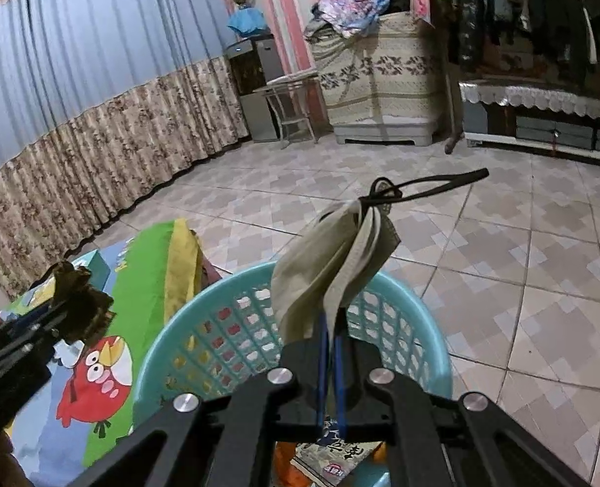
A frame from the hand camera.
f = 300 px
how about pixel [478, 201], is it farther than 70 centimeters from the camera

yes

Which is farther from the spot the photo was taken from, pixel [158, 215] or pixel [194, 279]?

pixel [158, 215]

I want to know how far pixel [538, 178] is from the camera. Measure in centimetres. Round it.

113 centimeters

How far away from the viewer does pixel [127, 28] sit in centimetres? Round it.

180 centimeters

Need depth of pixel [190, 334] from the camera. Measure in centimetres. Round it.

28 centimeters

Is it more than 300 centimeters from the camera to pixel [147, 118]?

no

